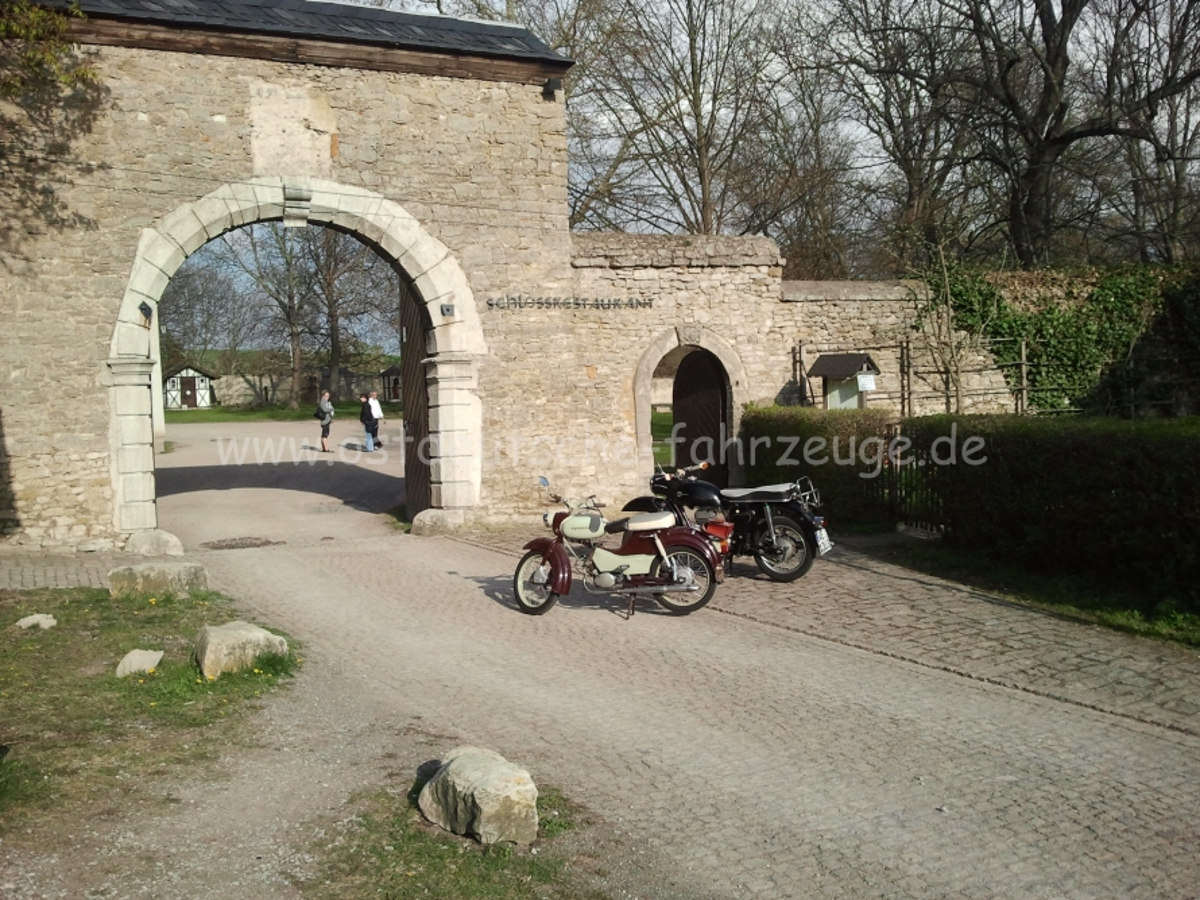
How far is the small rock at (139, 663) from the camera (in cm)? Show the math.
Edge pixels: (117, 665), (162, 656)
Actual size ≈ 27.7 cm
Apparent size = √((162 − 117)² + (665 − 656)²) = 46 px
Focal length ≈ 1030 px
Distance from the camera = focal length × actual size ÷ apparent size = 1030 × 27.7 ÷ 46 = 620.2 cm
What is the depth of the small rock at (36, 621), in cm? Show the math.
Edge pixels: (16, 622), (56, 623)
Actual size ≈ 28.6 cm
Apparent size = √((56 − 16)² + (623 − 622)²) = 40 px
Distance from the camera = focal length × actual size ÷ apparent size = 1030 × 28.6 ÷ 40 = 736.5 cm
